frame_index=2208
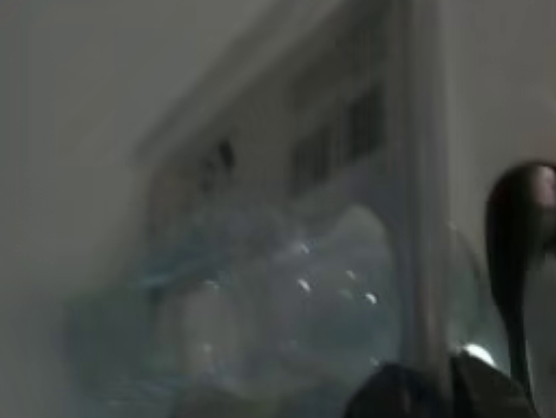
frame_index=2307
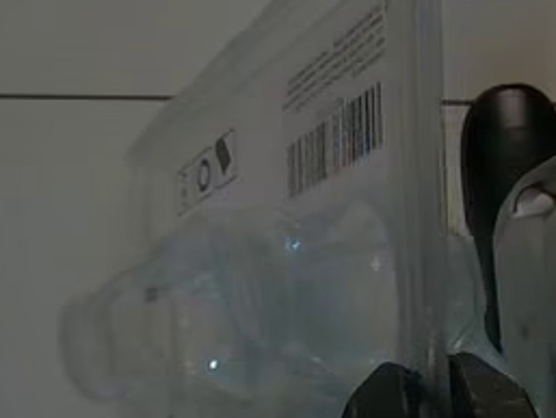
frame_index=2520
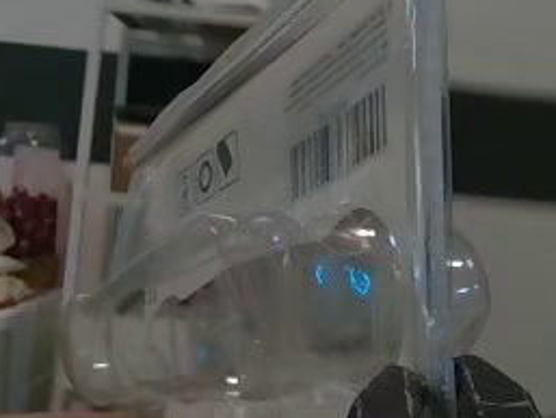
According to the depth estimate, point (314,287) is 0.14 m from the camera.
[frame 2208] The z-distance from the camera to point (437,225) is 0.12 m.
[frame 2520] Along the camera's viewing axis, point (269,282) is 0.15 m out.
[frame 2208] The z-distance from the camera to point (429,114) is 0.14 m.
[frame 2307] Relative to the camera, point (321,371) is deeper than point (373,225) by 0.03 m.
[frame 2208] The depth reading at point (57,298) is 0.72 m.
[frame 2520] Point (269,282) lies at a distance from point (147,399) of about 0.06 m.
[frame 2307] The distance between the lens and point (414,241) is 0.11 m.
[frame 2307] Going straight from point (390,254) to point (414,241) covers 0.01 m.
